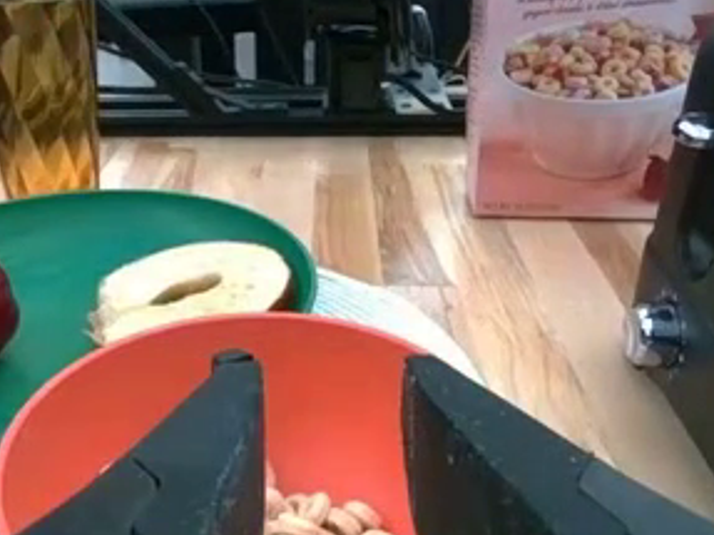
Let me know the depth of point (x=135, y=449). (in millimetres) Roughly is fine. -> 77 millimeters
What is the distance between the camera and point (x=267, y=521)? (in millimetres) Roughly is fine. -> 272 millimeters
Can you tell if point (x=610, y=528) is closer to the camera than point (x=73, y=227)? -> Yes
